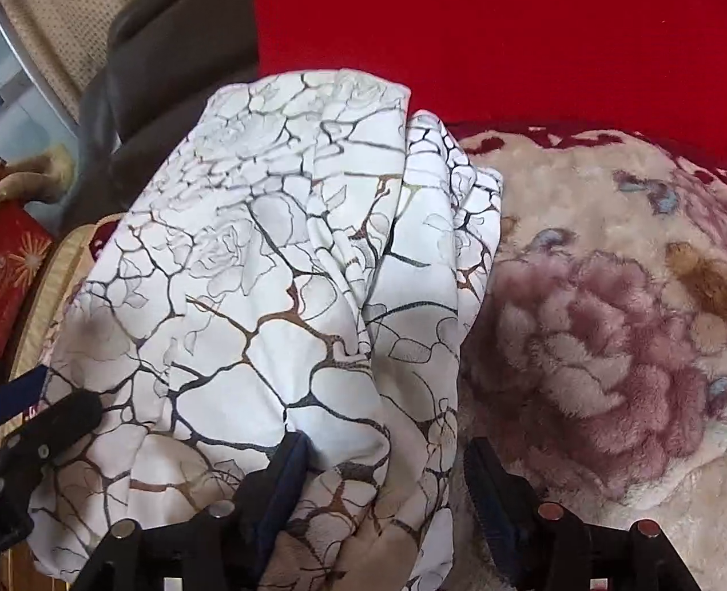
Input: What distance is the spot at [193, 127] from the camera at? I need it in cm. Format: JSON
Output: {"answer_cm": 44.3}
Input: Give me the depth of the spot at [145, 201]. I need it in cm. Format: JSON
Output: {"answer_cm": 17.3}
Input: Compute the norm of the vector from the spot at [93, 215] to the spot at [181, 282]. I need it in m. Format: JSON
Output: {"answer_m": 0.662}
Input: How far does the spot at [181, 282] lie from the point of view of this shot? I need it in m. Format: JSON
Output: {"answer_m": 0.138}
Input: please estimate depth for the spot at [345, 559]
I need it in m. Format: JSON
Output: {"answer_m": 0.074}
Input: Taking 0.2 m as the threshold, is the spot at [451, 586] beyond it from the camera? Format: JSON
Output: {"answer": false}
